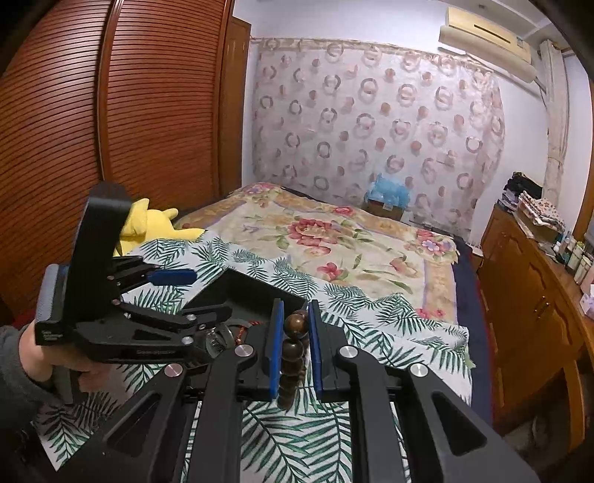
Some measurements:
What's the z-distance of the box located at (241,286) from the camera in feet? Round it. Tell me briefly.

Around 1 foot.

Let me know whether the spot at (224,78) is farther from the camera than 2 feet. Reply YES or NO.

YES

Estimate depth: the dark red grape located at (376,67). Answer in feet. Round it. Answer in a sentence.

I don't see a dark red grape.

